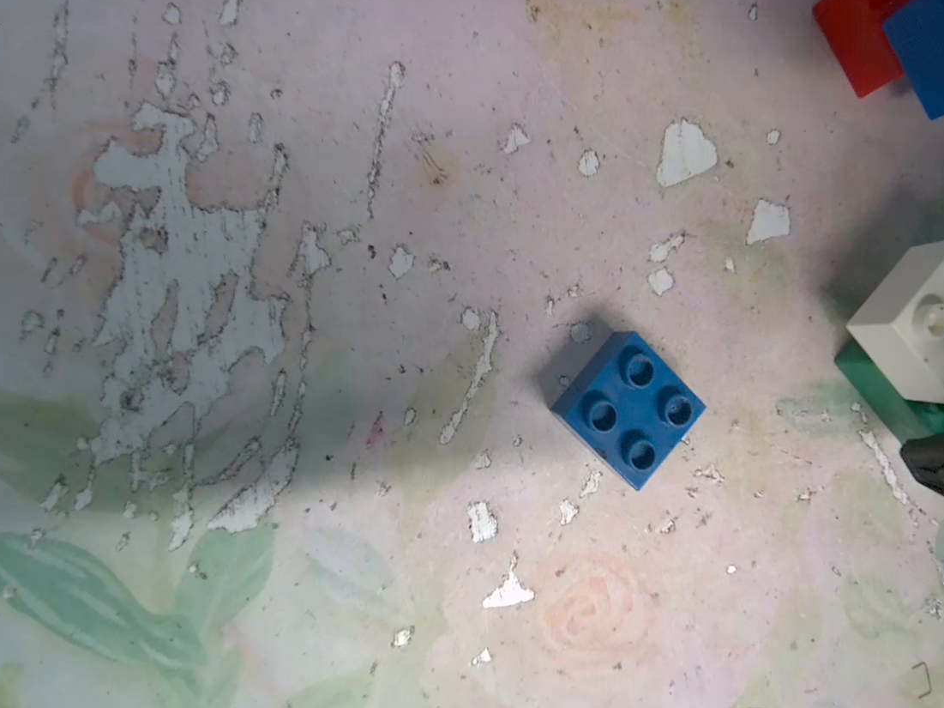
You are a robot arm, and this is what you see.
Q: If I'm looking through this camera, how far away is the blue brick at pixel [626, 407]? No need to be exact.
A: ~17cm
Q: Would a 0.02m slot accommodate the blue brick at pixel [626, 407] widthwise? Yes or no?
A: No
